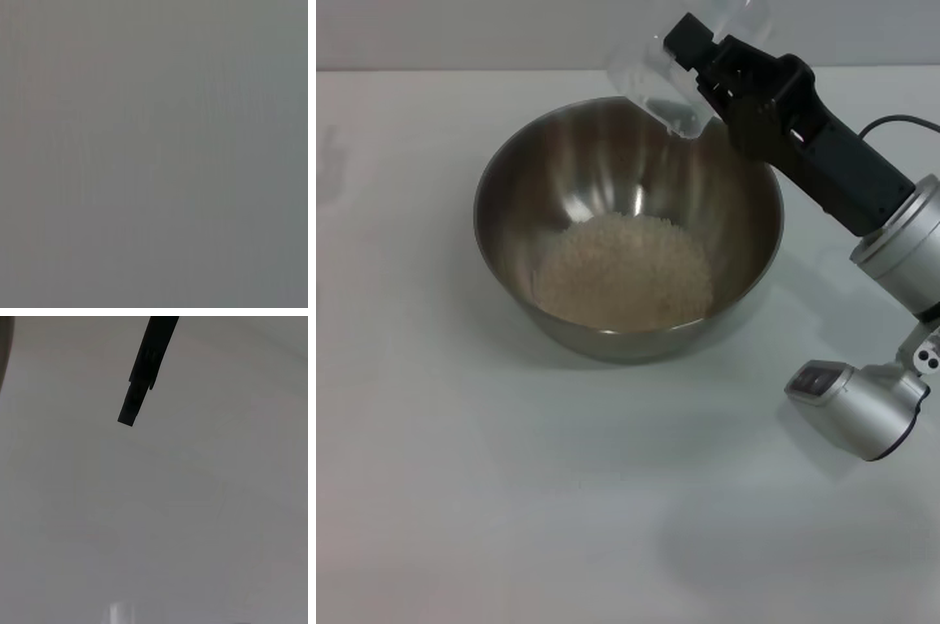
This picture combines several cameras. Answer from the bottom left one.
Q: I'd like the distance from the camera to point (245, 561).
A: 43.4cm
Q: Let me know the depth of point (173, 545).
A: 42.5cm
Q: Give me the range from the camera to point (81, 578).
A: 39.6cm
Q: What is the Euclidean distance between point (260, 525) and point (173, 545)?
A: 10.9cm
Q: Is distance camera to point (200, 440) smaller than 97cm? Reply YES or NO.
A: YES
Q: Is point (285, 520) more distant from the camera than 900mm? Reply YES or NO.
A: NO
